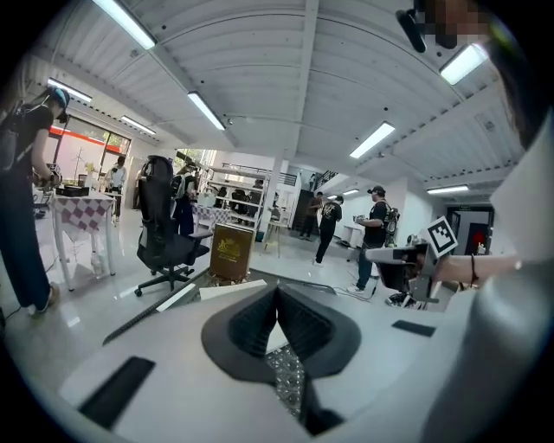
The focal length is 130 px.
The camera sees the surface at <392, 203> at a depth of 10 ft.
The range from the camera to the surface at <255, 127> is 9 ft.
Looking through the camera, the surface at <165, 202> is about 2 ft away.
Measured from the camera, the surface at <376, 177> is 12 ft away.
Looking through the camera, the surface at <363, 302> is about 5 ft away.
